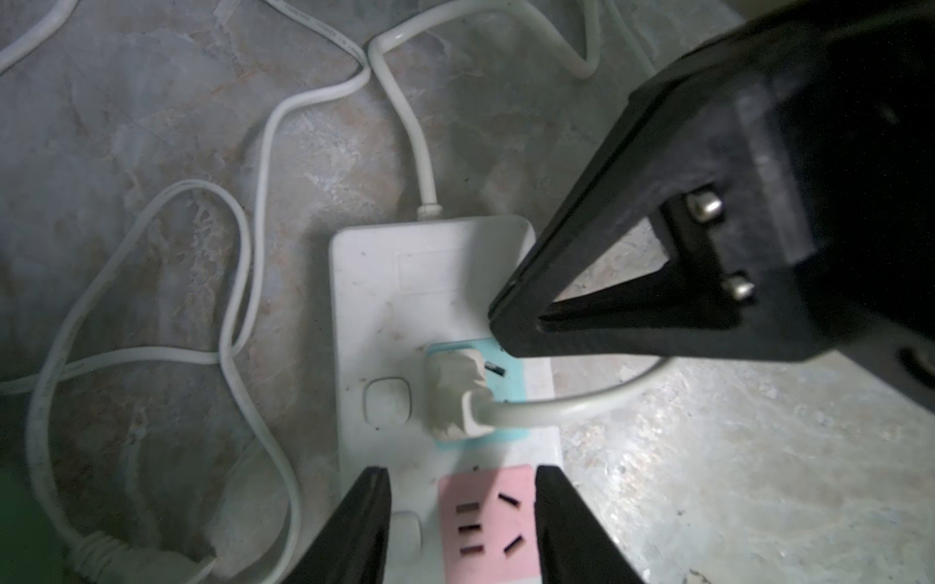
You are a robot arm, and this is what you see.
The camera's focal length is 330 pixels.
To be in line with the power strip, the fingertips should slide 0.017 m to the left.
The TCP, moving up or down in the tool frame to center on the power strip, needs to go 0.039 m up.
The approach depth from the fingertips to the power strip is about 0.048 m.
